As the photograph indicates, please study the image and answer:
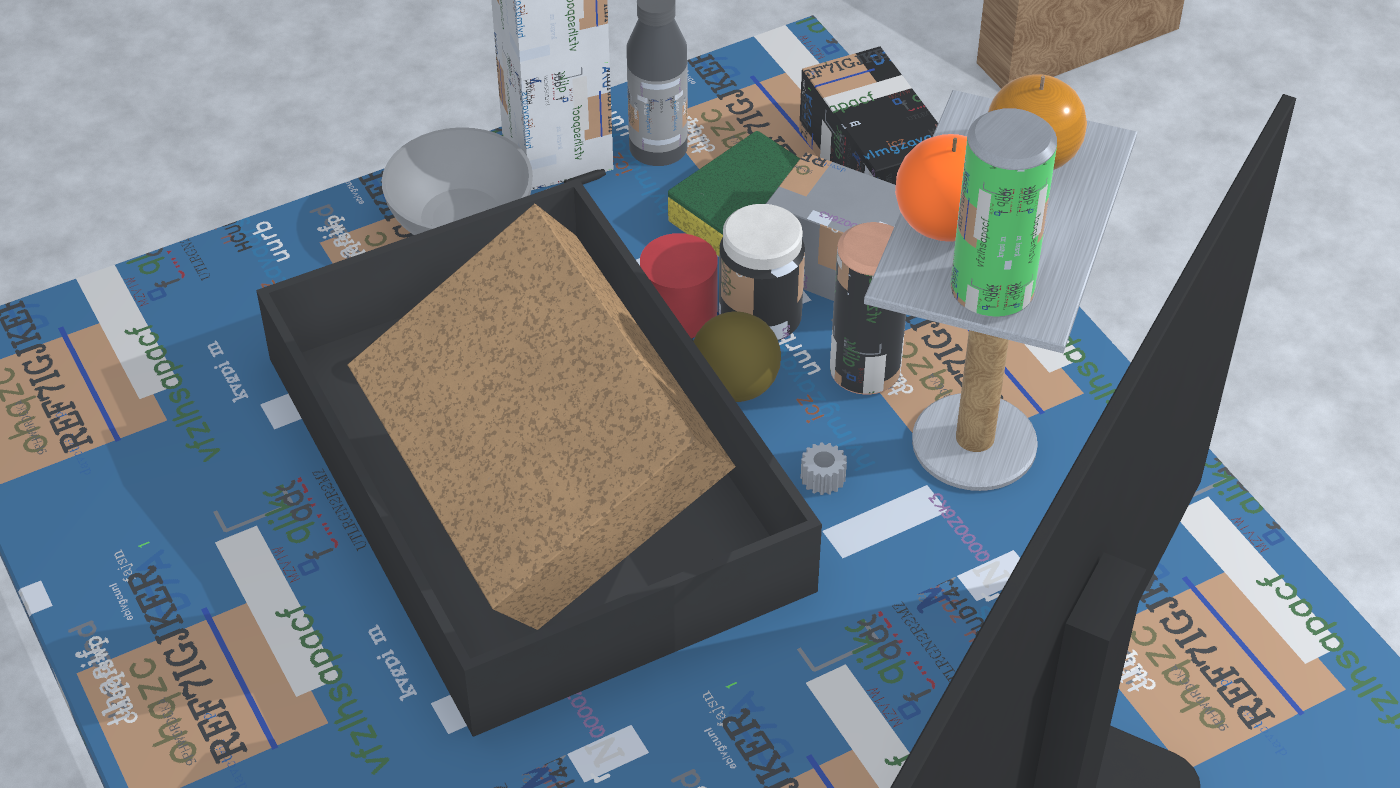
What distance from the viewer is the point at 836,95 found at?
187.8 cm

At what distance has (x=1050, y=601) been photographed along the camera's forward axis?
1.206 metres

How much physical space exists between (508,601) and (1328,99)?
6.769 feet

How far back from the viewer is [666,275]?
1761 mm

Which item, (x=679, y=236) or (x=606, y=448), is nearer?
(x=606, y=448)

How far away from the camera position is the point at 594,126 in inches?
73.88

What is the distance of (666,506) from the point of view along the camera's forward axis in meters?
1.542

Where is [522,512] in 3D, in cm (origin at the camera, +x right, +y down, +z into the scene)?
(-11.6, 7.7, 153.7)

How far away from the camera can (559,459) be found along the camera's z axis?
1.537 metres

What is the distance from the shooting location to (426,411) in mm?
1595

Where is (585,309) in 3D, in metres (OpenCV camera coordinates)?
(-0.076, -0.056, 1.565)

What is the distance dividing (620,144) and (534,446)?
46.1 cm

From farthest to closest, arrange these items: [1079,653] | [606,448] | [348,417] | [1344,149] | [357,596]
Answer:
[1344,149] → [348,417] → [357,596] → [606,448] → [1079,653]

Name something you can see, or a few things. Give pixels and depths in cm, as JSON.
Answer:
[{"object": "bowl", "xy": [453, 177], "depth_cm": 189.7}, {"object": "can", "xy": [1002, 211], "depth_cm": 141.0}]

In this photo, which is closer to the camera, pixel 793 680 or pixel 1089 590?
pixel 1089 590

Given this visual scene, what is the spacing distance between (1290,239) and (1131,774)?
168.4 centimetres

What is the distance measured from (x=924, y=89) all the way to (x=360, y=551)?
1783 mm

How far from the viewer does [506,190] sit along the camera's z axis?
188.4cm
